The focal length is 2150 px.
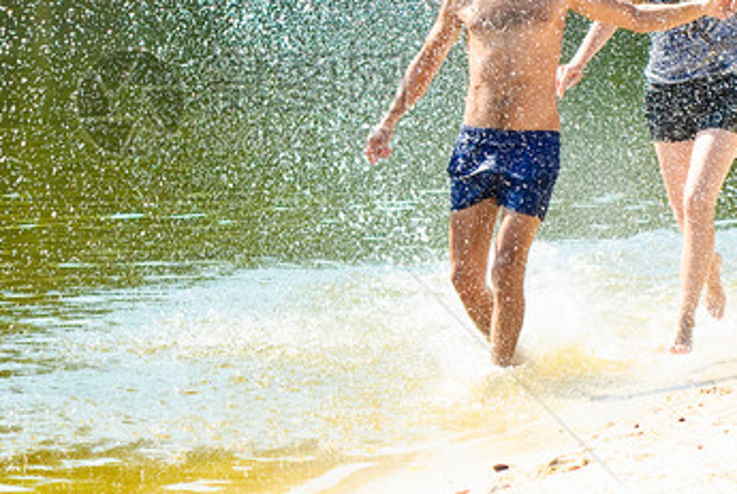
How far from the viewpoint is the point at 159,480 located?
788 cm

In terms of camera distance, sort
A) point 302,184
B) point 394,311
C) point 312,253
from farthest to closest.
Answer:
point 302,184, point 312,253, point 394,311

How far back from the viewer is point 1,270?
1256 centimetres

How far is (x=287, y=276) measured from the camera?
12063 millimetres

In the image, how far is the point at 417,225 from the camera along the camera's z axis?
14.3 m

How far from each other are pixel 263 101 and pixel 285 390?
45.4 feet

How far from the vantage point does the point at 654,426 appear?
7.51 metres

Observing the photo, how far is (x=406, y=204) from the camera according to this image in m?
15.3

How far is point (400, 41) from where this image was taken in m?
32.0

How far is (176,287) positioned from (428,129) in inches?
344

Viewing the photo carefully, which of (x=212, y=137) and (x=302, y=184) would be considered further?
(x=212, y=137)

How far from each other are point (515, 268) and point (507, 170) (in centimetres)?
41

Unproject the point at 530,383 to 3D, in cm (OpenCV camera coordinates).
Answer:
(68, 57, 911)

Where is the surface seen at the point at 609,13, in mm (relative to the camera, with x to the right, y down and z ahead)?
(981, -947, 8786)

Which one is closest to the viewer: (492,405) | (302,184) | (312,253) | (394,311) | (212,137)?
(492,405)

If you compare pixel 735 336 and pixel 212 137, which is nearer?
pixel 735 336

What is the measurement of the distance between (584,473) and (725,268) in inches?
210

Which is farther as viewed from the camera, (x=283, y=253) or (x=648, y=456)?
(x=283, y=253)

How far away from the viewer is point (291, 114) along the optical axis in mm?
21561

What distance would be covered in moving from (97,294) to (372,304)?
159cm

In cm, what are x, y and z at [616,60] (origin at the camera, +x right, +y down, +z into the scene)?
(337, -254, 2950)

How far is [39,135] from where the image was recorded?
20236 millimetres

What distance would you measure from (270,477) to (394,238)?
576 cm
